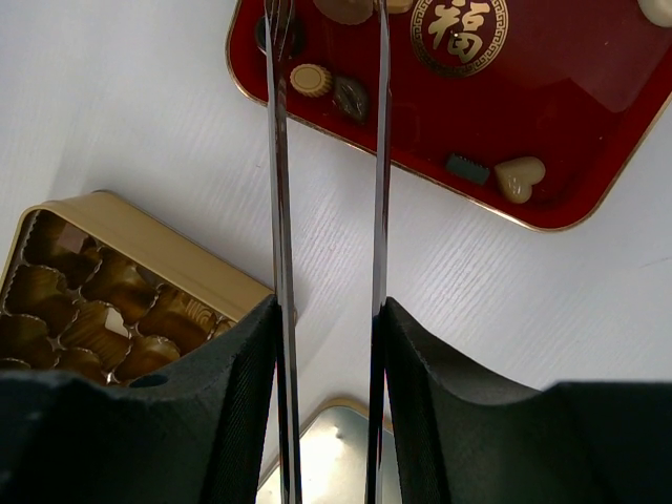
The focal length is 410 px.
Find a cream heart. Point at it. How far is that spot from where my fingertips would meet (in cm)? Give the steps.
Where the fingertips would meet: pixel (329, 301), depth ≈ 14.9 cm
Cream heart: pixel (519, 173), depth ≈ 24.5 cm
Ahead = object depth - fingertip depth = 24.5 - 14.9 = 9.6 cm
Right of the fingertips ≈ 11.2 cm
Down from the fingertips ≈ -6.5 cm
Distance = √(ahead² + right² + down²) = √(9.6² + 11.2² + (-6.5)²) = 16.1 cm
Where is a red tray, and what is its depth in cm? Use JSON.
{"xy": [568, 86], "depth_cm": 23.7}
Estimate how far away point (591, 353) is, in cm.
28.6
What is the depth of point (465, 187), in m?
0.250
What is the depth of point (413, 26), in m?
0.236
